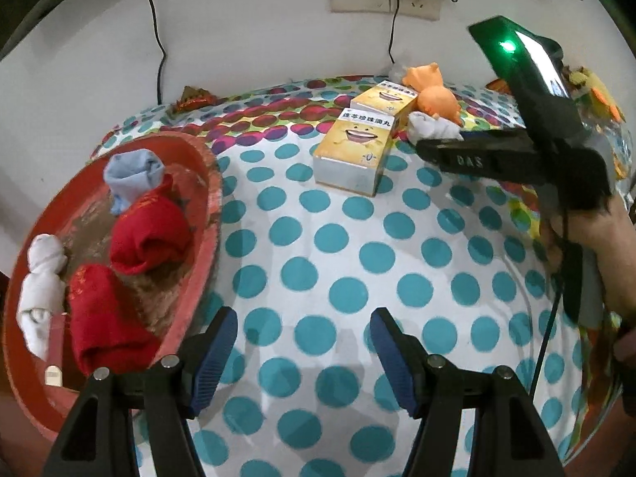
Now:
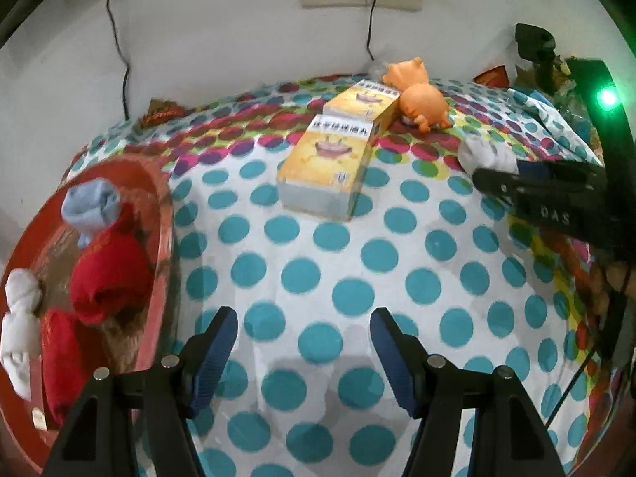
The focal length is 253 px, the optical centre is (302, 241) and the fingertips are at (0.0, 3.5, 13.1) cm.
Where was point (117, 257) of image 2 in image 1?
[161, 215]
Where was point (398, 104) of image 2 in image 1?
[416, 103]
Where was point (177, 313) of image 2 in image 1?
[217, 269]
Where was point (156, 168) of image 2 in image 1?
[200, 142]
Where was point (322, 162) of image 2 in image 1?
[352, 145]
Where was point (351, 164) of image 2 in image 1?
[376, 149]
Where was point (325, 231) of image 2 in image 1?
[352, 204]
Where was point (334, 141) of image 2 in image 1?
[361, 129]
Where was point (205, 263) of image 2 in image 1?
[243, 226]
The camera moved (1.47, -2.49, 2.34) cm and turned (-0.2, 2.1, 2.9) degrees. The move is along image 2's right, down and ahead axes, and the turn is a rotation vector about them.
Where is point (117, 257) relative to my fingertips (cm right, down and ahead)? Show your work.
Same point in image 1: (161, 215)
Lens distortion: too large to triangulate
Estimated depth ≈ 12.7 cm
Right of the camera ≈ -11.6 cm
Down from the camera ≈ 1.0 cm
From the fingertips = (right, down, depth) - fingertips = (-11.6, 1.0, 12.7) - (0.0, 3.5, 13.1) = (-11.6, -2.5, -0.4) cm
Between the fingers? no
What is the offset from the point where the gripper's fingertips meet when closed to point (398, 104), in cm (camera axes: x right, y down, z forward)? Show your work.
Same point in image 1: (416, 103)
Lens distortion: too large to triangulate
Estimated depth ≈ 22.3 cm
Right of the camera ≈ 10.1 cm
Down from the camera ≈ -14.3 cm
From the fingertips = (right, down, depth) - fingertips = (10.1, -14.3, 22.3) - (0.0, 3.5, 13.1) = (10.1, -17.8, 9.2) cm
Between the fingers? no
